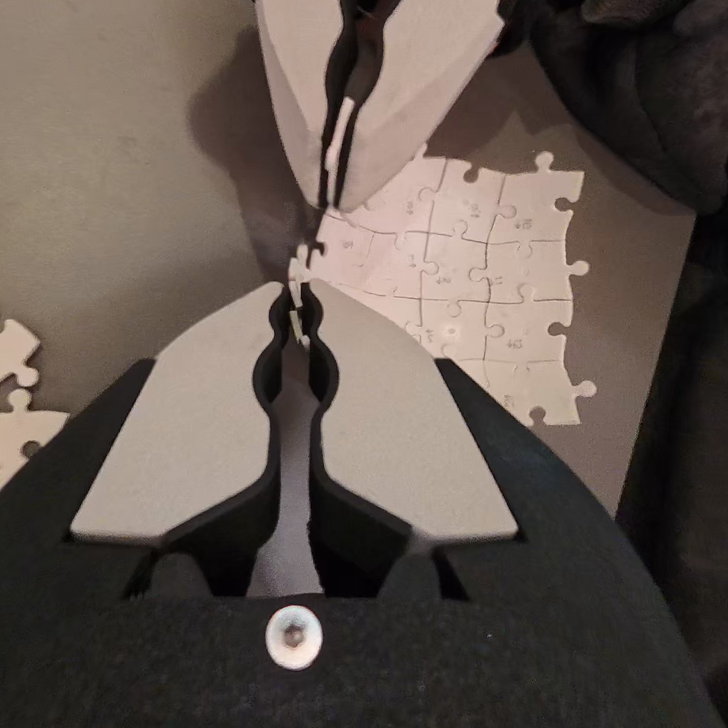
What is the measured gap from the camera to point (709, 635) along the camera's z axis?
0.243 m

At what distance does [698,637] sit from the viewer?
24.6 centimetres

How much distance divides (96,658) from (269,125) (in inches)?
7.01

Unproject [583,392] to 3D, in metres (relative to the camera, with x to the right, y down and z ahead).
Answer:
(0.075, 0.008, 0.176)

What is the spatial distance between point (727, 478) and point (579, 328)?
0.102m

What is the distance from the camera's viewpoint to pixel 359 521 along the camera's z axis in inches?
2.76

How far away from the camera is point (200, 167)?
6.18 inches

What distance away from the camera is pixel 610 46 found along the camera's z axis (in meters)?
0.239

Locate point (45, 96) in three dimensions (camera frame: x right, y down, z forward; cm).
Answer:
(-10.8, -9.0, 13.1)

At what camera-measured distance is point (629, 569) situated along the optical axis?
6.8 cm

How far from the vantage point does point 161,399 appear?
8.1 centimetres

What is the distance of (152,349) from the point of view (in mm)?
146

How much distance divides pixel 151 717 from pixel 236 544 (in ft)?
0.090

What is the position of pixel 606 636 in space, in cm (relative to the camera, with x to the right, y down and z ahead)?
(2.7, 3.1, 6.1)

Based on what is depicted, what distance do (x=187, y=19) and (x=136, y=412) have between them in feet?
0.541

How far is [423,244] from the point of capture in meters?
0.175
